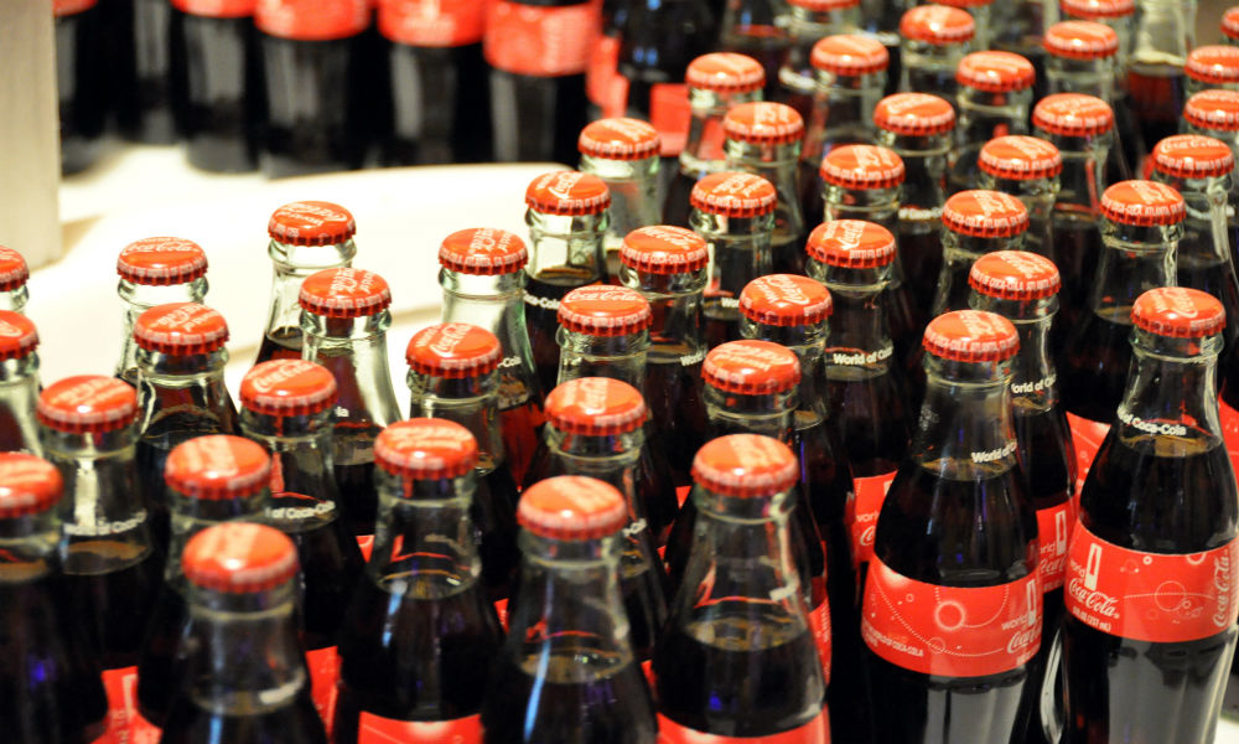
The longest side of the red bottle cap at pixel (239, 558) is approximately 2.8 cm.
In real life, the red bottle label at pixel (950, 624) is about 5.4 cm long.
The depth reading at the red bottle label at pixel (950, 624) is 67.3 cm.
